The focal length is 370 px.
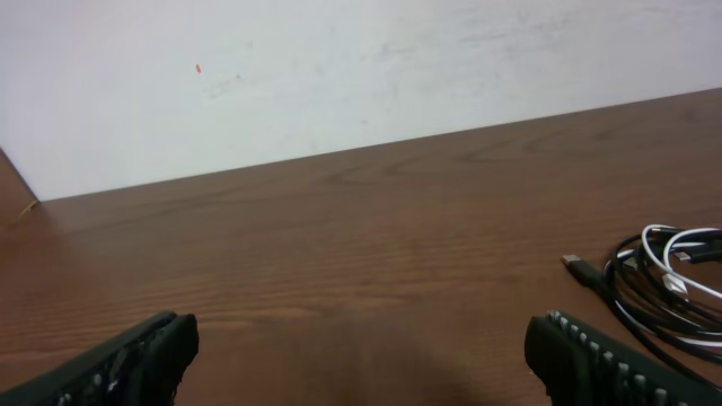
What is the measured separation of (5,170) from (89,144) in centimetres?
14.1

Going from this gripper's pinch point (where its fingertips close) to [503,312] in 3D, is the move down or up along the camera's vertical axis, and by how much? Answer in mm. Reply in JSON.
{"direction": "down", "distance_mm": 55}

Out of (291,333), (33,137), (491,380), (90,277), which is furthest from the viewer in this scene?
(33,137)

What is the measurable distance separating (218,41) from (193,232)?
28.0 cm

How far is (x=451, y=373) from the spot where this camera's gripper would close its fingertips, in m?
0.194

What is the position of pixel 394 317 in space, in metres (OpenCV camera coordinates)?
(0.026, 0.096, 0.307)

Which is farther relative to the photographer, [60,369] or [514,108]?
[514,108]

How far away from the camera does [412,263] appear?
14.21 inches

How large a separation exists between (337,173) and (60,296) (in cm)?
36.7

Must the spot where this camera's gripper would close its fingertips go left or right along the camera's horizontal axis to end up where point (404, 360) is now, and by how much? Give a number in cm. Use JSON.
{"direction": "right", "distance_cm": 3.1}

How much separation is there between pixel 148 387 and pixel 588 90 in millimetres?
700

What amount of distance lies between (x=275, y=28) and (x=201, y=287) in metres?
0.370

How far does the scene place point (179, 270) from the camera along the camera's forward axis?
16.11 inches

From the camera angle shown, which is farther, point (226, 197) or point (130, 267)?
point (226, 197)

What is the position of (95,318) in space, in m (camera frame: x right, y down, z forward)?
(-0.268, 0.115, 0.362)

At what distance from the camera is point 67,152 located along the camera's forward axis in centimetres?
60.1

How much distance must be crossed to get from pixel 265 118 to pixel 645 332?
1.771ft

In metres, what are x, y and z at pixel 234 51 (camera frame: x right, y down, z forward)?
(-0.191, -0.224, 0.537)

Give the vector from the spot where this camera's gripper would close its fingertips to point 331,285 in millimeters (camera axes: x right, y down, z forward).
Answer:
(-30, 45, 255)

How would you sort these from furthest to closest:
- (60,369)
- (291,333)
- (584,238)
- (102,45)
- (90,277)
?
1. (102,45)
2. (90,277)
3. (584,238)
4. (291,333)
5. (60,369)

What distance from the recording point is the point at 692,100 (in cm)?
57.9

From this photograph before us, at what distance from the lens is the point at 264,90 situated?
22.35 inches

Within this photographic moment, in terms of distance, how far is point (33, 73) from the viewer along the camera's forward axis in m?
0.540

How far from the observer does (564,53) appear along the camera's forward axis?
1.849 ft

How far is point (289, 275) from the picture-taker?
0.373 meters

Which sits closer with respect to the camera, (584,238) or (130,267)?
(584,238)

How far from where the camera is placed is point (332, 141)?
61.5cm
